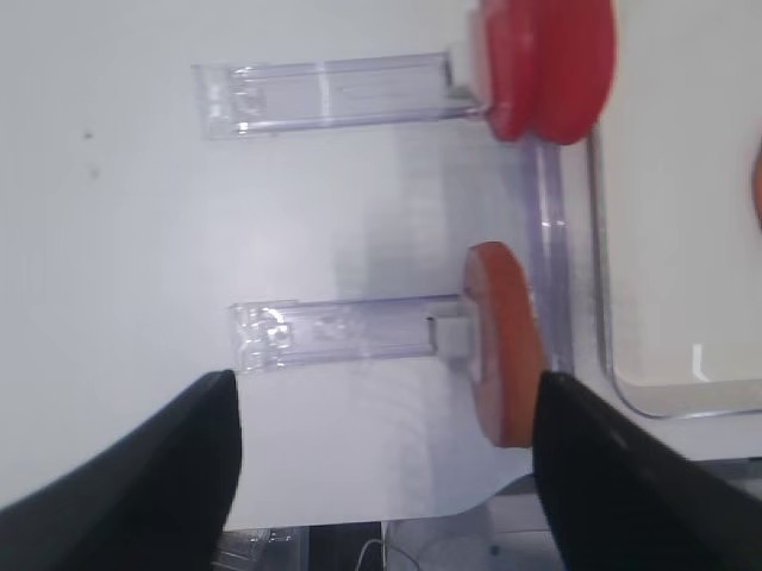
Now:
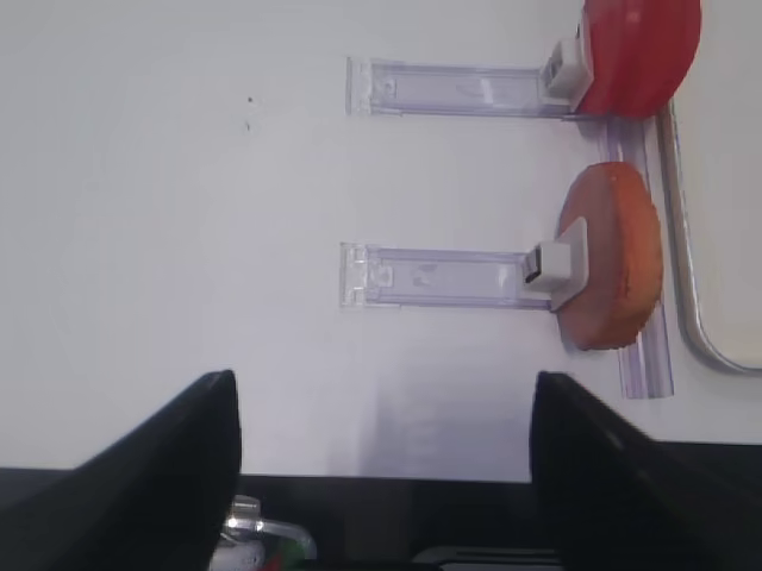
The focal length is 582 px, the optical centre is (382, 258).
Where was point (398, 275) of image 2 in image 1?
[297, 332]
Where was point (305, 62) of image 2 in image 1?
[146, 79]
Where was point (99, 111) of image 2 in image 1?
out of view
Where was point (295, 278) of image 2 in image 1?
[188, 351]
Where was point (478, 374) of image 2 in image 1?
[390, 423]
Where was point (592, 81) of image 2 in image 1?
[492, 101]
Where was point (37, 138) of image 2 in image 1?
out of view
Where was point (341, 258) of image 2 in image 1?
[233, 323]
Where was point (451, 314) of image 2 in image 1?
[358, 367]
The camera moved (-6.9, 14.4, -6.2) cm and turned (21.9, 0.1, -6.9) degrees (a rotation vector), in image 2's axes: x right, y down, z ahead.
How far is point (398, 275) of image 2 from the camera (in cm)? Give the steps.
Same point in image 1: (297, 332)
Lens distortion: small
Without the rotation = (297, 332) rotated by (-21.9, -0.1, 6.9) degrees = (261, 569)
Shift in y = 569 - 275 = 294 px
Pixels from centre = 569 - 258 = 311 px
Depth = (focal length * move down - pixels from centre * move ahead) / shift = (582 * 14.4 - 311 * (-6.2)) / 294 = (8380.8 - (-1928.2)) / 294 = 10309 / 294 = 35.1 cm
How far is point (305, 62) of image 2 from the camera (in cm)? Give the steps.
Same point in image 1: (146, 79)
Lens distortion: small
Without the rotation = (146, 79) rotated by (-21.9, -0.1, 6.9) degrees = (165, 281)
Shift in y = 281 - 62 = 219 px
Pixels from centre = 281 - 258 = 23 px
Depth = (focal length * move down - pixels from centre * move ahead) / shift = (582 * 14.4 - 23 * (-6.2)) / 219 = (8380.8 - (-142.6)) / 219 = 8523.4 / 219 = 38.9 cm
